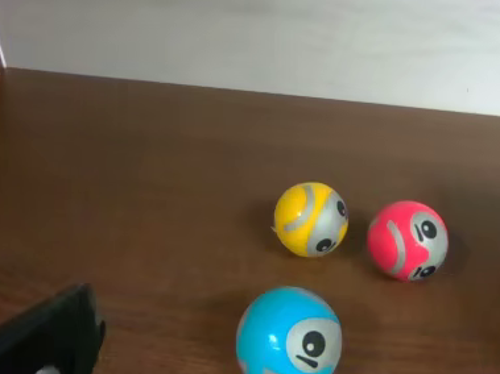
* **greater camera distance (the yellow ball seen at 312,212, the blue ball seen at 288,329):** The yellow ball
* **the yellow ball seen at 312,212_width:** 5.6 cm
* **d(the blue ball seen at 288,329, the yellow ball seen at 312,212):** 11.1 cm
